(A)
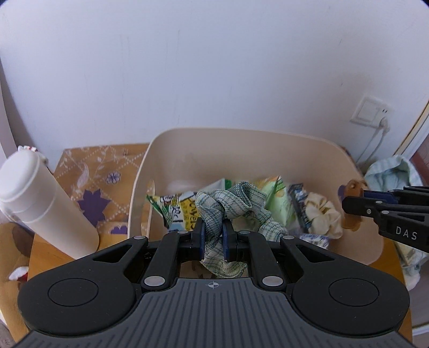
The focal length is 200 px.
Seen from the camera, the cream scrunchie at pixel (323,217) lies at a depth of 26.8 centimetres.
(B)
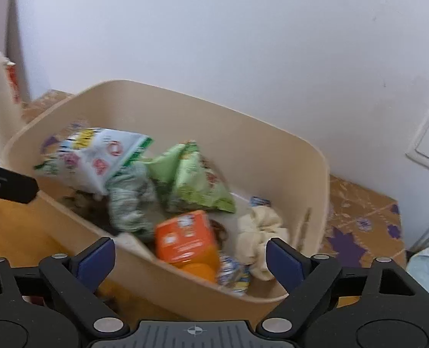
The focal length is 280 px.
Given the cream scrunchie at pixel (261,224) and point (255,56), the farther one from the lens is point (255,56).
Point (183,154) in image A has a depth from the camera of 28.4 centimetres.
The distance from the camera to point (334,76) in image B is 35.2 centimetres.
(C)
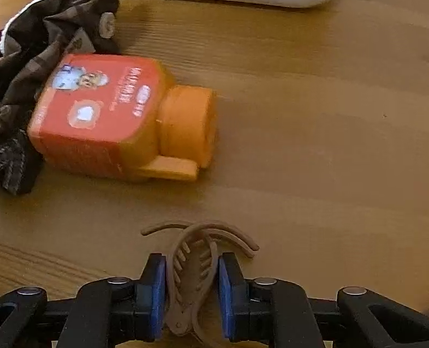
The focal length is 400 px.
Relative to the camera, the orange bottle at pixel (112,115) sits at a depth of 16.2 centimetres.
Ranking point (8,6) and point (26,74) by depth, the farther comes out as point (8,6).
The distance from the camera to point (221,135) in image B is 32.5 centimetres.
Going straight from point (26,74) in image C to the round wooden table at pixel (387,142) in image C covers 17.1 centimetres.
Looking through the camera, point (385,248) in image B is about 35.1 centimetres away.
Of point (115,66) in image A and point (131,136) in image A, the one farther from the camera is point (131,136) in image A.
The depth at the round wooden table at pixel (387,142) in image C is 18.9 centimetres.
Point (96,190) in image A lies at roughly 31.0 centimetres from the camera.
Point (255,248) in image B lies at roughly 25.8 centimetres from the camera.
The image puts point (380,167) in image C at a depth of 18.4 centimetres.
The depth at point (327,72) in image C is 20.9 centimetres.
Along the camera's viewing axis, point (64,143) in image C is 16.4 centimetres out.
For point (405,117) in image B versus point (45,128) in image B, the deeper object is point (405,117) in image B.
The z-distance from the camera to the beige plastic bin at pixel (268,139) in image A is 27.5 centimetres.
